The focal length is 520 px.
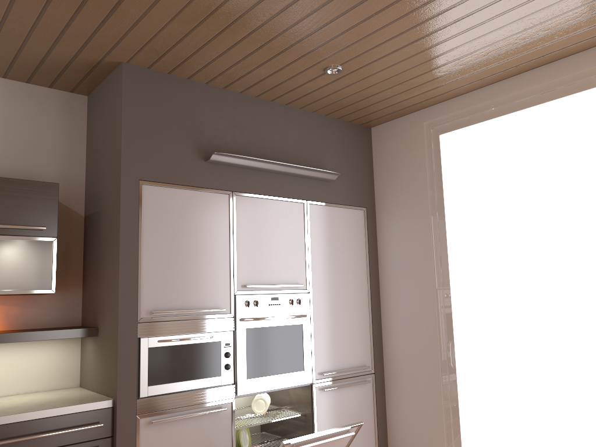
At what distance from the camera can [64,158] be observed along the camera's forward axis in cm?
316

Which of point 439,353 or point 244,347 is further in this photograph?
point 439,353

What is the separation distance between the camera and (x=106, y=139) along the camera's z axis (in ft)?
9.71

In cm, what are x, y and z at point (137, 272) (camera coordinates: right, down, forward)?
(-85, 26, 274)

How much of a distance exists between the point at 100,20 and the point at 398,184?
2300 millimetres

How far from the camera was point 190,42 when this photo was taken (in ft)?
8.70

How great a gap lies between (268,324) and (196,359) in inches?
20.6

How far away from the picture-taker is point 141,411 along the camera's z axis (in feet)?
8.72

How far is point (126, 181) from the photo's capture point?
2.76 meters

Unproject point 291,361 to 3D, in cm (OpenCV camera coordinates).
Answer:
(-4, 89, 331)

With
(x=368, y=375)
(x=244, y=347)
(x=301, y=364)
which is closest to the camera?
(x=244, y=347)

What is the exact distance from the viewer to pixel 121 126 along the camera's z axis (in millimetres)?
2786

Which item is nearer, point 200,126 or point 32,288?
point 32,288

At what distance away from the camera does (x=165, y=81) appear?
299cm

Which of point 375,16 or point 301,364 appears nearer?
point 375,16

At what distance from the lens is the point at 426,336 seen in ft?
11.7

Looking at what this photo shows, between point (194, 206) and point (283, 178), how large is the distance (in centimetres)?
71

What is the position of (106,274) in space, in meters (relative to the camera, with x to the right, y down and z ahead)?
(-1.05, 0.28, 2.82)

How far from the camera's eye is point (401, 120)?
3.86 meters

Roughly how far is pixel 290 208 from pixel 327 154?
1.82ft

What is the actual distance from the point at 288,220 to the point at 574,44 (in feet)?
6.37

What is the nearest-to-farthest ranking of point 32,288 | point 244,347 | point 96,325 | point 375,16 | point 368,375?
point 375,16, point 32,288, point 96,325, point 244,347, point 368,375

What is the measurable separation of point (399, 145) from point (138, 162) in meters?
1.95
